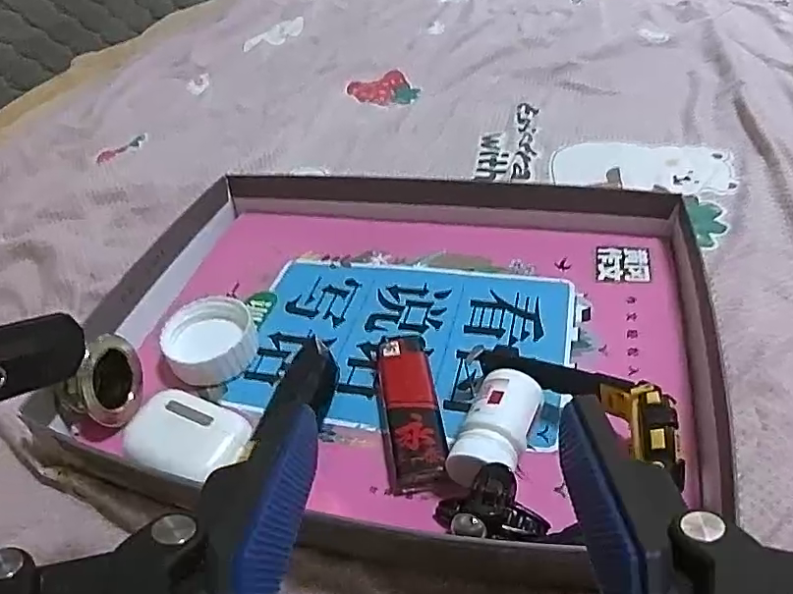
If a tool sweeps the lid @ column 210, row 338 leftward in the camera image, does the lid @ column 210, row 338 get closer to the red lighter @ column 407, row 400?

No.

To crop this photo so the red lighter @ column 407, row 400 is cut out but the lid @ column 210, row 338 stays in, which side should be trimmed: left or right?

Right.

